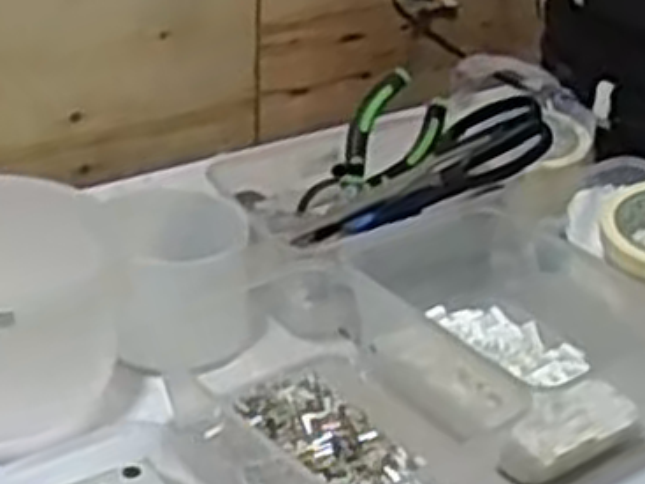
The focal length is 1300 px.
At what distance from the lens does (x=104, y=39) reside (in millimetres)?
1011

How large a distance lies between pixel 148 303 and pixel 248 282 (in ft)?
0.198

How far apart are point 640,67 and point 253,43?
354 millimetres

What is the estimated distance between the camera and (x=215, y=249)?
729mm

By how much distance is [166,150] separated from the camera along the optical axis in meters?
1.084

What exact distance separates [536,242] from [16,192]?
0.292m

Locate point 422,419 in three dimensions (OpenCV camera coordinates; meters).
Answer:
(0.054, 0.096, 0.701)

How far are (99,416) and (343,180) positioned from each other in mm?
220

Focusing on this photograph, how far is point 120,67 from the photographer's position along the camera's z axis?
1029 mm

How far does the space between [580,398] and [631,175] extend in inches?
7.49

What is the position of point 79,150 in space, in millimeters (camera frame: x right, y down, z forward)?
(-186, -71, 1041)

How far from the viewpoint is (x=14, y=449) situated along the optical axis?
2.257 feet

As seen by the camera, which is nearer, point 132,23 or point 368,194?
point 368,194

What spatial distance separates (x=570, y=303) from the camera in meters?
0.754

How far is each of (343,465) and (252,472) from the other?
4.5 cm

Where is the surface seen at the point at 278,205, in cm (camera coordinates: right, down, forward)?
(-2.7, -2.3, 83.1)

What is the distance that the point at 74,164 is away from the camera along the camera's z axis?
1046mm

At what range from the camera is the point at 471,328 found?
74.9 cm

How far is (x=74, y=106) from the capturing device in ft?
3.352
